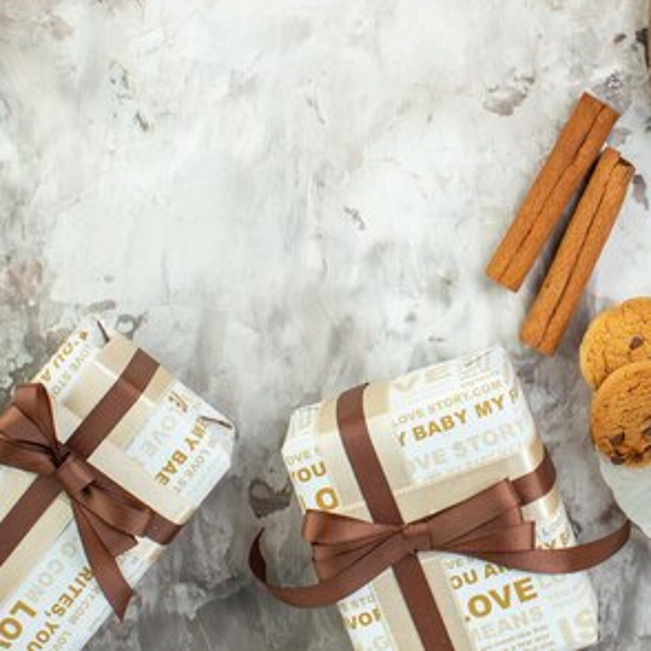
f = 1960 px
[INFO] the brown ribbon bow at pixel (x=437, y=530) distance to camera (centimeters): 91.4
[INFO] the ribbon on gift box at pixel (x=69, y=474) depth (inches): 35.8
